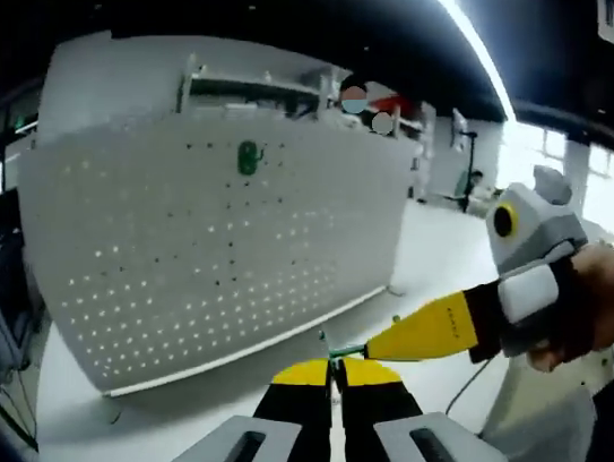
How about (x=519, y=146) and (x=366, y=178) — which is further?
(x=519, y=146)

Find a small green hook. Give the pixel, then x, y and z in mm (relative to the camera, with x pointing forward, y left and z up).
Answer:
(247, 159), at (293, 78, 92)

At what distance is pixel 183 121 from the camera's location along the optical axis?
229 millimetres

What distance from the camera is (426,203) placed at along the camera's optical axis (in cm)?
192.2

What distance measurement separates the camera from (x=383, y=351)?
0.302ft

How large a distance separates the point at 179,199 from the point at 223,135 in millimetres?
92

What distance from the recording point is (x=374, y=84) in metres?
3.53

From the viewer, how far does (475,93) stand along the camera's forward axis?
311.3 cm

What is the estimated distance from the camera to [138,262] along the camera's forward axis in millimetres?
239

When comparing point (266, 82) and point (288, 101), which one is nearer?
point (266, 82)

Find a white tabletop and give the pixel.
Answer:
(91, 450)

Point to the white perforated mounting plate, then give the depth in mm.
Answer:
(209, 251), 297 mm

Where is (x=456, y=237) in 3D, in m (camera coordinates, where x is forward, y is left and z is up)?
(1.051, -0.753, -0.023)

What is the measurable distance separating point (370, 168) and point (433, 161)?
4979mm

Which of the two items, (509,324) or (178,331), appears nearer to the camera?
(509,324)

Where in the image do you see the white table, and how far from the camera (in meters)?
(170, 421), 0.219 meters

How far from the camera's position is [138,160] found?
0.692ft

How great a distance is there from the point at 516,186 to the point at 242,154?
0.29m

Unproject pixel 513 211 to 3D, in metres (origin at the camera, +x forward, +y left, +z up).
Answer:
(0.122, -0.143, 0.017)

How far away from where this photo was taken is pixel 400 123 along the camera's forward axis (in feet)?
11.46

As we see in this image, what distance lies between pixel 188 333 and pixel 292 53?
3.52 metres
